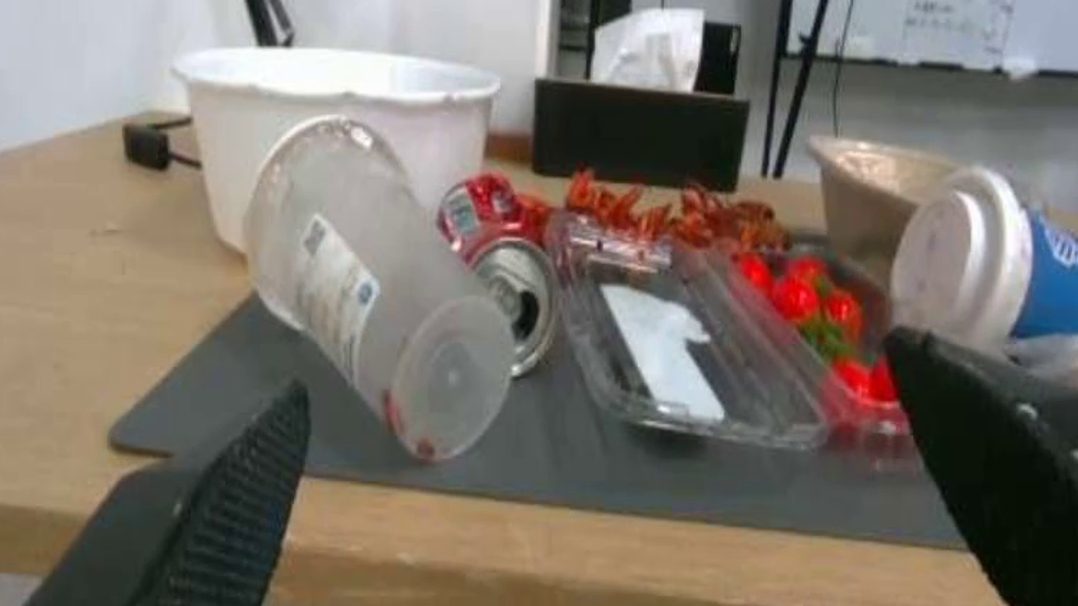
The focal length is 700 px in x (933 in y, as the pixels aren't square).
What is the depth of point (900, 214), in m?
0.436
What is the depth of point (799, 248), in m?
0.453
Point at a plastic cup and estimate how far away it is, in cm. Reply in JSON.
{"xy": [350, 261], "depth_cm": 27.7}
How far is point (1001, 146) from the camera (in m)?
2.809
